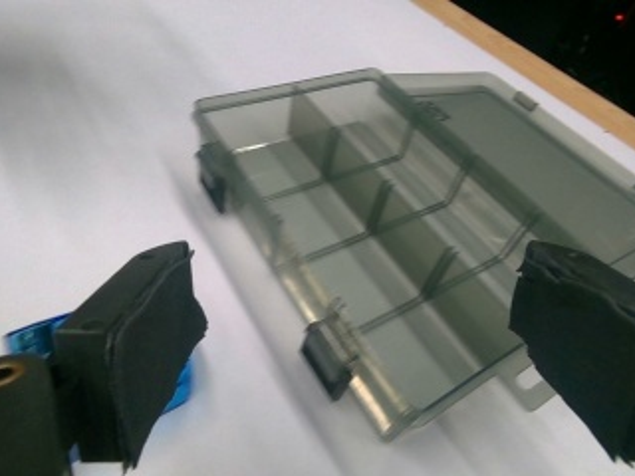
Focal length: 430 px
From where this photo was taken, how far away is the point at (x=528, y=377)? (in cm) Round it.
~17 centimeters
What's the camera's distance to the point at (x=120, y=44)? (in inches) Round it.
~13 inches
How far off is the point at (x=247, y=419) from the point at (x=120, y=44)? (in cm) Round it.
~31 centimeters
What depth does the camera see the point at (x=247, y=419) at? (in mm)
~176 millimeters
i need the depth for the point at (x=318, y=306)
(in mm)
~178 millimeters
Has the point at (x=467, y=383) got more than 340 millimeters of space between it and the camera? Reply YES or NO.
NO
